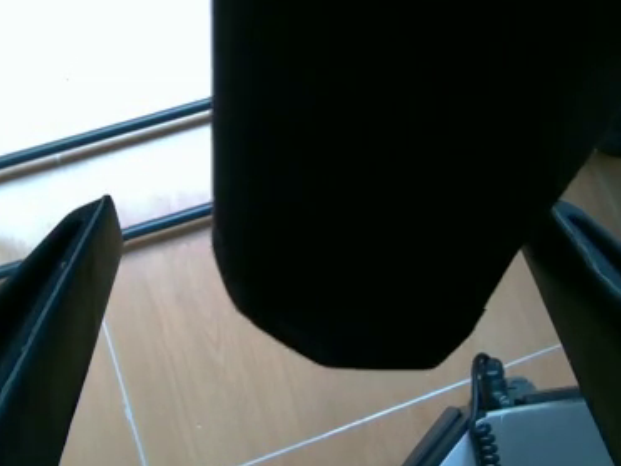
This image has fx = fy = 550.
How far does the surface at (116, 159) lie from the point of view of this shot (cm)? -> approximately 90.9 centimetres
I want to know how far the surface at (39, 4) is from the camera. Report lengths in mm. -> approximately 937 millimetres
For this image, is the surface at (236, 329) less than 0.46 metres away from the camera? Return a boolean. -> false
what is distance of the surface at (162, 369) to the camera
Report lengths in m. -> approximately 0.867 metres
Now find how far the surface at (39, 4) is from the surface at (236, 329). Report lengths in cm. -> approximately 67.3 centimetres
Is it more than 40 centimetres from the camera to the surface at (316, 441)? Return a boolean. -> true
